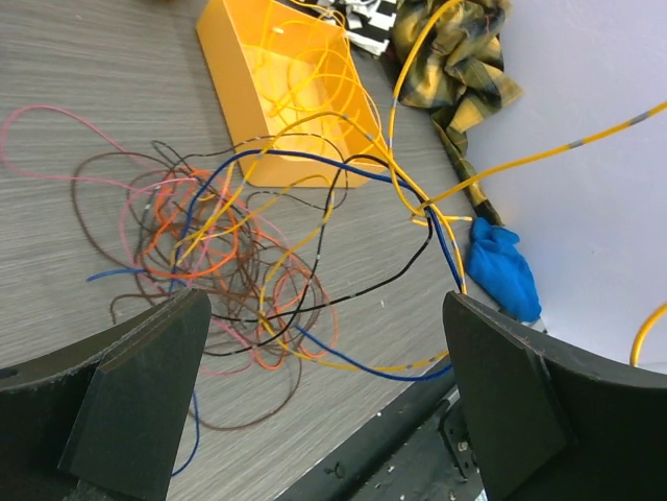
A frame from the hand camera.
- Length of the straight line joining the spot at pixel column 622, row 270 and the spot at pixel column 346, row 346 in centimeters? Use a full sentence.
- The spot at pixel column 622, row 270 and the spot at pixel column 346, row 346 are 52.6 centimetres apart.
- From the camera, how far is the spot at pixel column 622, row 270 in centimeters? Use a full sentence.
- The distance between the lens and the spot at pixel column 622, row 270 is 66.4 centimetres.
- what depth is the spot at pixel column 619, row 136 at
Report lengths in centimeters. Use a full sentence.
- The distance between the lens and the spot at pixel column 619, row 136 is 63.3 centimetres.
